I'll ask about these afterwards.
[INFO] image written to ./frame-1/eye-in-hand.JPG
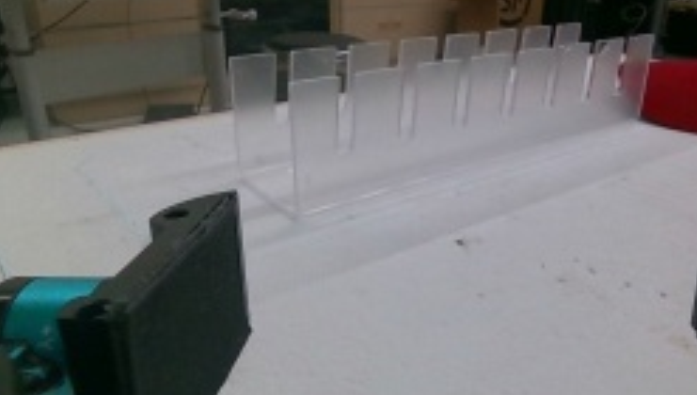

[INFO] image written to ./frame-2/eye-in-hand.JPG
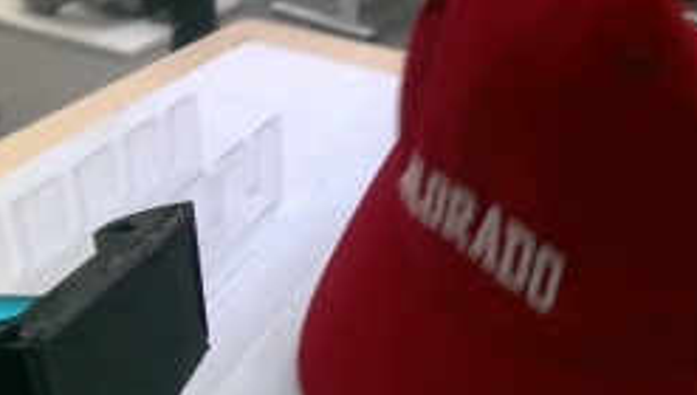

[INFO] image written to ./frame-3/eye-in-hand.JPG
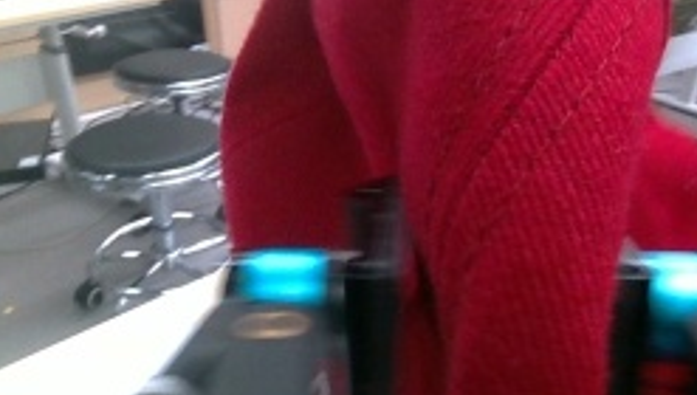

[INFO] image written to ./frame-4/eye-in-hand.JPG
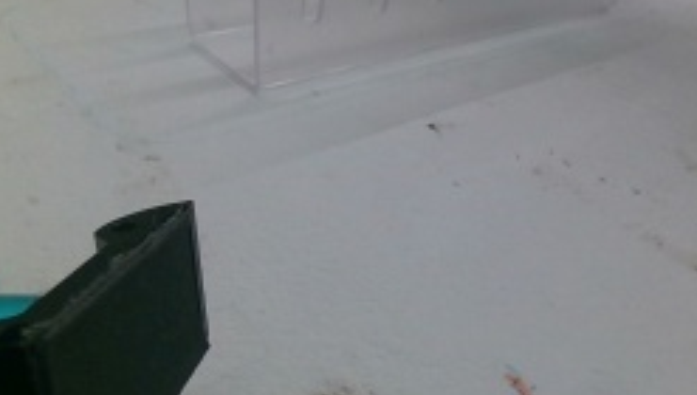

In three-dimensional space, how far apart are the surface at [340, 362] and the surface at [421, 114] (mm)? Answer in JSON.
{"result_mm": 146}
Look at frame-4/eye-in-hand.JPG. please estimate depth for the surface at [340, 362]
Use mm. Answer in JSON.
{"result_mm": 162}
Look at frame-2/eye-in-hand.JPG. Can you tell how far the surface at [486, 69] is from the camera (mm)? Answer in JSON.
{"result_mm": 159}
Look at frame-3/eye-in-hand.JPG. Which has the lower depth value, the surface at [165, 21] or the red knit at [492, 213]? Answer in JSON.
{"result": "red knit at [492, 213]"}
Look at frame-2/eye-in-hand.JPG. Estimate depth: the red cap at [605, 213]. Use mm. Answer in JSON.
{"result_mm": 154}
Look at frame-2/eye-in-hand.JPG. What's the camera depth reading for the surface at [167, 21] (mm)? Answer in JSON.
{"result_mm": 2398}
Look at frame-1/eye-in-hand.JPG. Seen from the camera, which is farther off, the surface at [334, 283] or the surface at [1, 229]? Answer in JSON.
{"result": "surface at [1, 229]"}
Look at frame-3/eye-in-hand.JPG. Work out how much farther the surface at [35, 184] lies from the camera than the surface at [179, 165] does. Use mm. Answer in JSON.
{"result_mm": 823}
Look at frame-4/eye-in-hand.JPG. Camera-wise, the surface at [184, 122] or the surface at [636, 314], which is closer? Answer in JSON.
{"result": "surface at [636, 314]"}
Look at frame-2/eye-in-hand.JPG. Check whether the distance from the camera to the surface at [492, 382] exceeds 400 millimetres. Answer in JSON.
{"result": false}
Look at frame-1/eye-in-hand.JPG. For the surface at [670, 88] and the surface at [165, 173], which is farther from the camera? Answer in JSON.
{"result": "surface at [670, 88]"}
